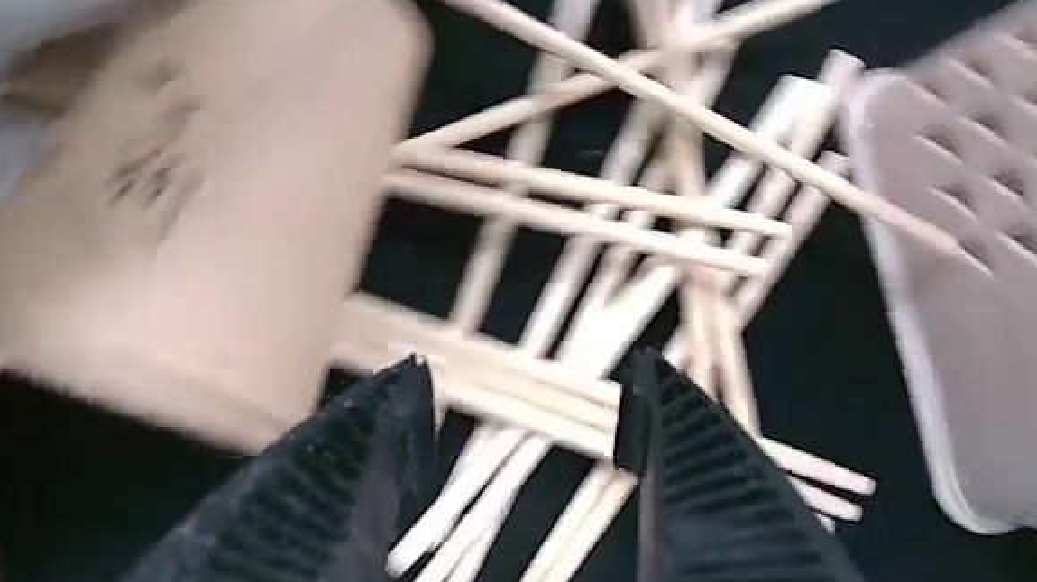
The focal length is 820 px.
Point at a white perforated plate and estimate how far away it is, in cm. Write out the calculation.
Pixel: (965, 137)
Edges: (962, 36), (962, 525)
Span in the image = 525 - 36 = 489 px
Physical span ≈ 14.0 cm
Depth = focal length × physical span / span in the image = 820 × 14.0 / 489 = 23.5 cm
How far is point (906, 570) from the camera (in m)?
0.236
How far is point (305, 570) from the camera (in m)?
0.089
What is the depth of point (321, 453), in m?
0.109
